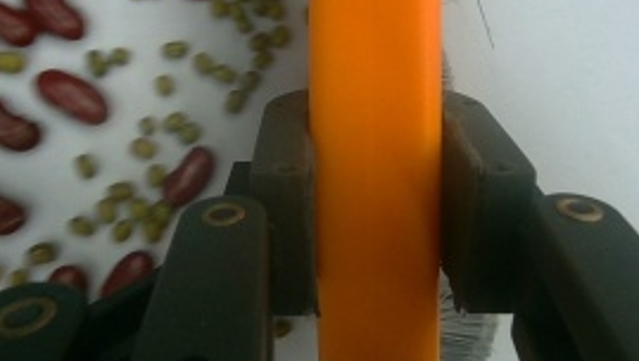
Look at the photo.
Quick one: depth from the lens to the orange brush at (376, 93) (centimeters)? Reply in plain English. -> Measured from the camera, the orange brush at (376, 93) is 7.2 centimeters away.
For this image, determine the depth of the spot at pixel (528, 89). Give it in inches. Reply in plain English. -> From where the picture was taken, the spot at pixel (528, 89) is about 6.3 inches away.
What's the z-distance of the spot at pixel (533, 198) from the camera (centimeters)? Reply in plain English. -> The spot at pixel (533, 198) lies at roughly 6.8 centimeters from the camera.
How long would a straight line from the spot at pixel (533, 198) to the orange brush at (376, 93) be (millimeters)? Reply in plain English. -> Measured in 3D, the distance from the spot at pixel (533, 198) to the orange brush at (376, 93) is 25 millimeters.
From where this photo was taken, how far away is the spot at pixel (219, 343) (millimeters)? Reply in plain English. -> From where the picture was taken, the spot at pixel (219, 343) is about 48 millimeters away.
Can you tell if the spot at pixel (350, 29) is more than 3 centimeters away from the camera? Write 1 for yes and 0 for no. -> 1
